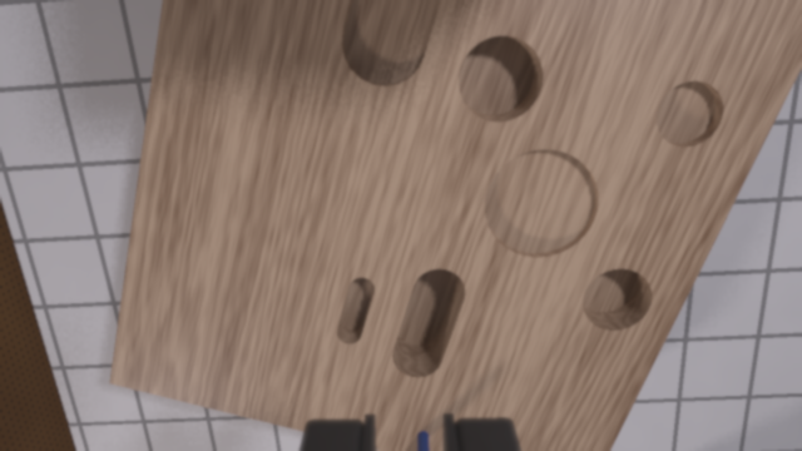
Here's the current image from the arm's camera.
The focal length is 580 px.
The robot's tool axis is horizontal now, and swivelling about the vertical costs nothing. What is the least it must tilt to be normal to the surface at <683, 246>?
90°
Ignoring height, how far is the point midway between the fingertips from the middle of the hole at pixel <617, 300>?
8 centimetres
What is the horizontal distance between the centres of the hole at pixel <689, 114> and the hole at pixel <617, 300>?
7 centimetres
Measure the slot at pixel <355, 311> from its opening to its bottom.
1 centimetre
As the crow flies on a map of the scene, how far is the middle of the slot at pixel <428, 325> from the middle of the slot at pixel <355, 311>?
3 centimetres
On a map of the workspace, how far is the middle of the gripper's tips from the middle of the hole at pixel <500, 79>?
6 centimetres
